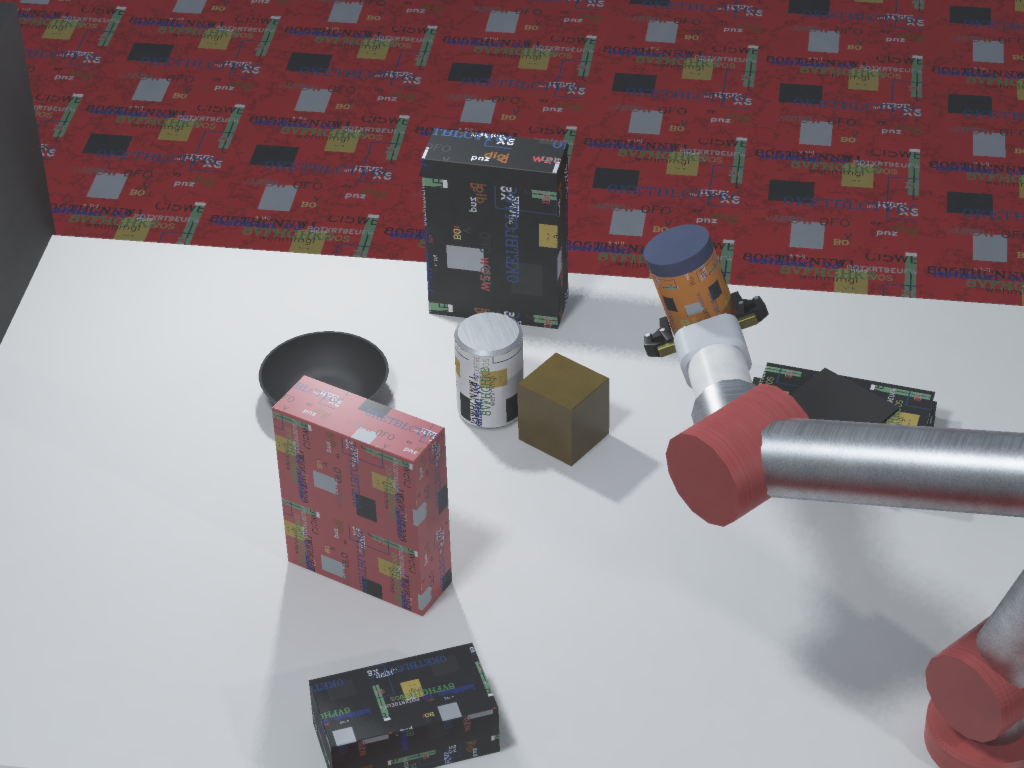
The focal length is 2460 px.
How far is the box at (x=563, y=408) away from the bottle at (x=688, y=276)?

0.32 meters

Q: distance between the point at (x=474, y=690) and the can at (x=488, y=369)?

0.44 meters

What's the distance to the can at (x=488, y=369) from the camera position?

2.63 meters

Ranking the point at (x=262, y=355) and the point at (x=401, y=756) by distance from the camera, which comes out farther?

the point at (x=262, y=355)

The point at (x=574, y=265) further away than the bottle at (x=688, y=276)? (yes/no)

yes

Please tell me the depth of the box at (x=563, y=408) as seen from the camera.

2.60 meters

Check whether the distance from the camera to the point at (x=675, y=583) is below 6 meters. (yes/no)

yes

